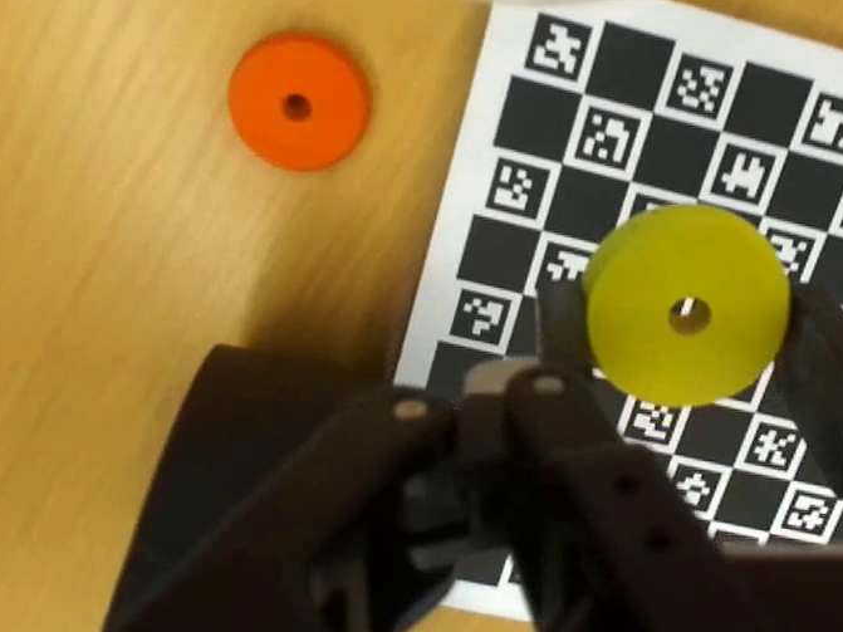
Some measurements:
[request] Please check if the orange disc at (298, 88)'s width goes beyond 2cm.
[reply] yes
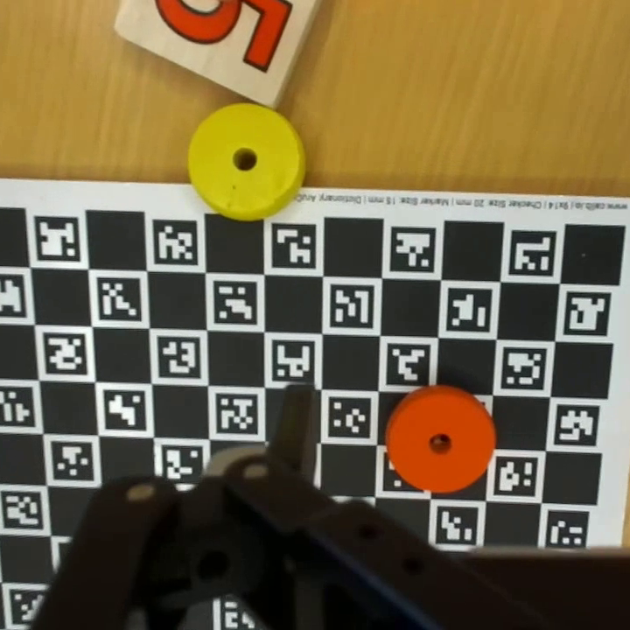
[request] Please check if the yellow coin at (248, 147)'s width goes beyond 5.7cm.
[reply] no
